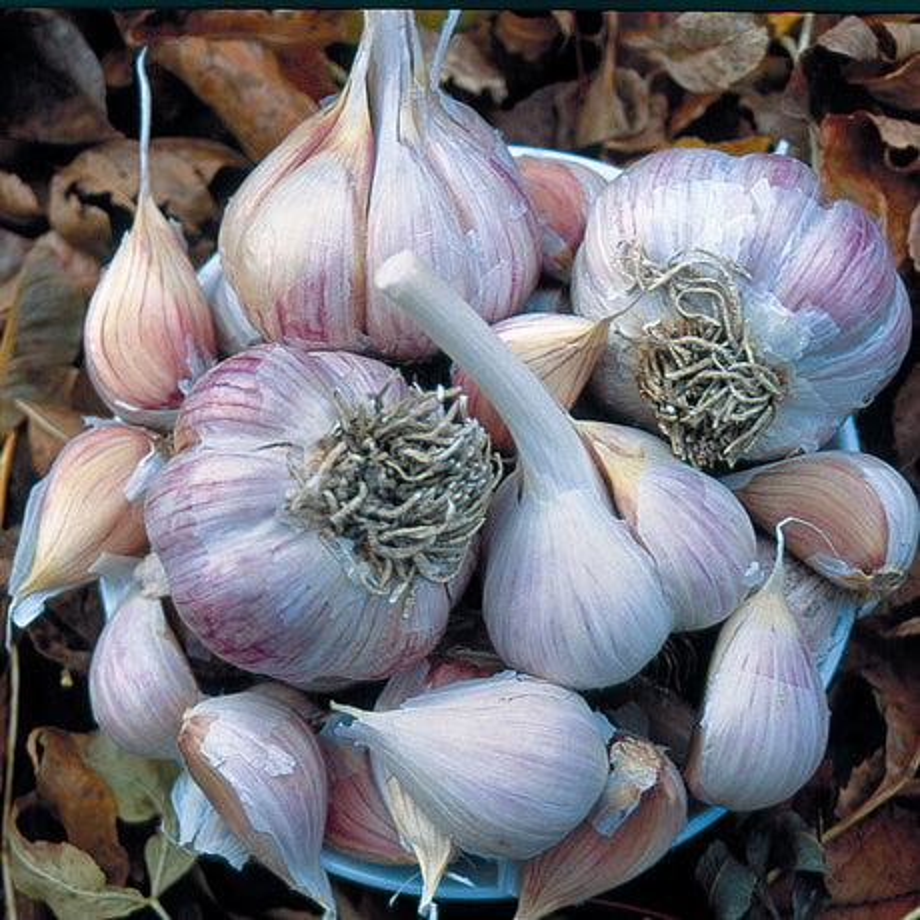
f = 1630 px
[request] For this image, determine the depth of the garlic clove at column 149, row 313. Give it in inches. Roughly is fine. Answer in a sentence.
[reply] The camera is 11 inches from the garlic clove at column 149, row 313.
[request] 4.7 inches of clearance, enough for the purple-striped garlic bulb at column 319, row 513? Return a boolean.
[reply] True
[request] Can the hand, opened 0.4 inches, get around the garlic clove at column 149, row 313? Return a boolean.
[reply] False
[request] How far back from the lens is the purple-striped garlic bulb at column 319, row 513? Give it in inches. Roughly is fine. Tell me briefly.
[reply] Close to 9 inches.
